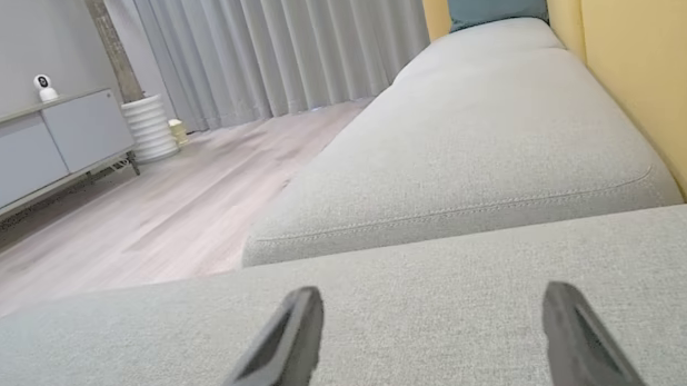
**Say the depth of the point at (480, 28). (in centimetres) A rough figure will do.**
I'd say 254 centimetres.

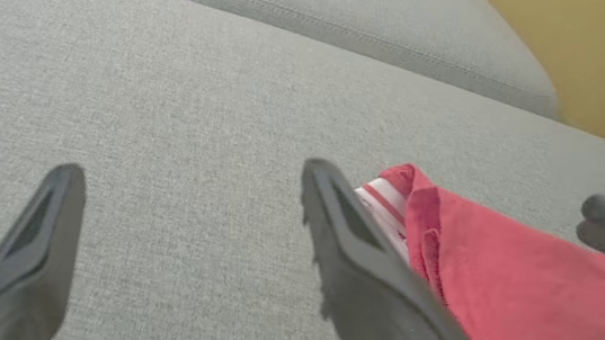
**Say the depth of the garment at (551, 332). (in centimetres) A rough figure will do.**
I'd say 26 centimetres.

